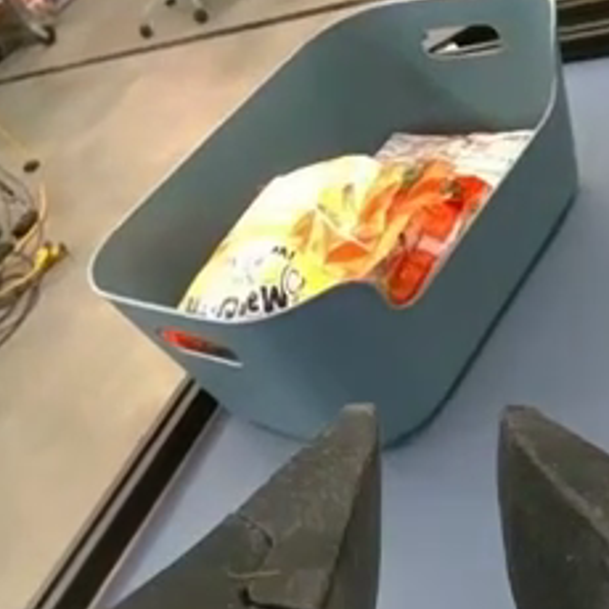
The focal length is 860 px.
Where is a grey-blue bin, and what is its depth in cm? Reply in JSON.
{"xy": [374, 83], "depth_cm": 58.5}
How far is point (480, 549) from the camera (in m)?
0.372
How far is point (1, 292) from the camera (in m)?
2.831
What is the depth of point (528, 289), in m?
0.481
